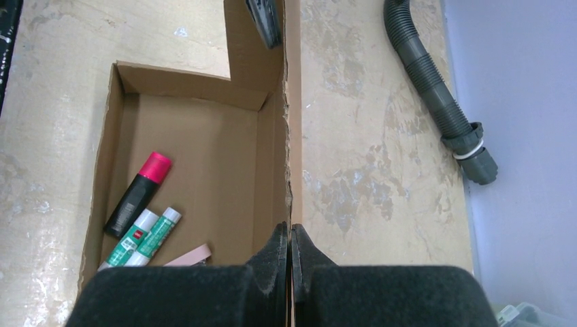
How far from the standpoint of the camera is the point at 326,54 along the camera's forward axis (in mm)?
504

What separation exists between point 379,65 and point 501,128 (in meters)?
0.254

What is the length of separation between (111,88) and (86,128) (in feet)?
0.234

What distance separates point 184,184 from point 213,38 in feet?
0.726

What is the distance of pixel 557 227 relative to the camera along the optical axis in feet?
1.490

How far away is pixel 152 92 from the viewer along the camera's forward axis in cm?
37.7

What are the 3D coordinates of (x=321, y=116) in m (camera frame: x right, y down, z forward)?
(0.044, -0.081, 0.477)

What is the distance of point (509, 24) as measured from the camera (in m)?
0.539

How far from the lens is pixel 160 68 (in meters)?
0.338

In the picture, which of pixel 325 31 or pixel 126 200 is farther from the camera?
pixel 325 31

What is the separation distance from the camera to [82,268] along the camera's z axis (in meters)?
0.310

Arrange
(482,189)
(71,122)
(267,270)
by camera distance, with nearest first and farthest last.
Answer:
(267,270)
(71,122)
(482,189)

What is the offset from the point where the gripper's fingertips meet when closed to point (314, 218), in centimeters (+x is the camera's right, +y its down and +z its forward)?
(3.2, 4.9, 29.1)

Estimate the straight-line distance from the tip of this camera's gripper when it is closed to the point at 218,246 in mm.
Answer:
262

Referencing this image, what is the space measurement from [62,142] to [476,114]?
2.249ft

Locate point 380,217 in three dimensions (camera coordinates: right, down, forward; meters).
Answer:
(0.141, 0.082, 0.482)

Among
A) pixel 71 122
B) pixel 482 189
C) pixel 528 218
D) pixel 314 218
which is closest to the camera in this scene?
pixel 71 122

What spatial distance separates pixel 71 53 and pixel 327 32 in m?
0.379

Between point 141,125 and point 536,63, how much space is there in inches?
24.75

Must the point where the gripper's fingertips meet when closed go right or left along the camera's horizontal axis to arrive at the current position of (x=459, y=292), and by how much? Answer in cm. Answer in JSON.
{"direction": "right", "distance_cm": 2.0}

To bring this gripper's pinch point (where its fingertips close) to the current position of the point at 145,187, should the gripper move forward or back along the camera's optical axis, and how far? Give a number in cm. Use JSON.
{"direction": "forward", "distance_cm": 19.9}

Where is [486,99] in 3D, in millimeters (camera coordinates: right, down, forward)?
(374, -133, 568)

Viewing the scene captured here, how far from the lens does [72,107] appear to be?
35.3 centimetres

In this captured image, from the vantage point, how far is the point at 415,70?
1.762ft

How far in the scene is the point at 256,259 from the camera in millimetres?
93

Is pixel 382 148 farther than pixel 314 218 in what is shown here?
Yes
